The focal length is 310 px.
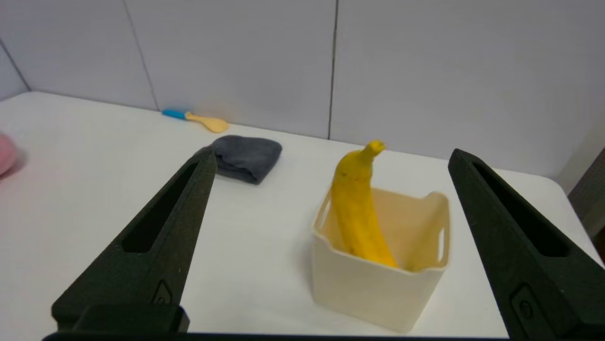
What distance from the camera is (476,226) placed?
99 mm

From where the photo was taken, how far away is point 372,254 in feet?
1.051

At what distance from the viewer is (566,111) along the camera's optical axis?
47.0cm

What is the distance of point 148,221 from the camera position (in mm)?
83

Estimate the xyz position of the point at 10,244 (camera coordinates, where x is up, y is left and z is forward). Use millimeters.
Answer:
(-96, 394, 407)

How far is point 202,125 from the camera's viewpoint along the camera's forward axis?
67.9 cm

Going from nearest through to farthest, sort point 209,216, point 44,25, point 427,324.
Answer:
point 427,324, point 209,216, point 44,25

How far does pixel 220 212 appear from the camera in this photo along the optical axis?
46.4 cm

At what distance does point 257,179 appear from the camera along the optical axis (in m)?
0.504

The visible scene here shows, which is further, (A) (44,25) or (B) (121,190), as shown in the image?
(A) (44,25)

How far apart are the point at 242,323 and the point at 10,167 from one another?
53.6 centimetres

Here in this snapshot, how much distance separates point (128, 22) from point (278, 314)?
0.624 metres

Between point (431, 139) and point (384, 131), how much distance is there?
87 mm

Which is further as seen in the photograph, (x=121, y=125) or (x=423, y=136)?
(x=121, y=125)

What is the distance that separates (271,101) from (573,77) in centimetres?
49.4

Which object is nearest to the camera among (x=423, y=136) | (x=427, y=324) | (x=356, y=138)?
(x=427, y=324)

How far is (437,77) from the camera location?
1.639 feet

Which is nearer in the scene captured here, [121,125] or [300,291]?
[300,291]

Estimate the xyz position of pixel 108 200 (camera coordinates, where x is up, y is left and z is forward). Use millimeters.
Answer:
(-44, 311, 481)

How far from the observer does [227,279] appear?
0.373 m

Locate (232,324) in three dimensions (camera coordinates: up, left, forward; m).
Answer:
(-0.163, 0.078, 0.328)

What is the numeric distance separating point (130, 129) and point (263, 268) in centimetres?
47.8

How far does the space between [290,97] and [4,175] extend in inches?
20.42
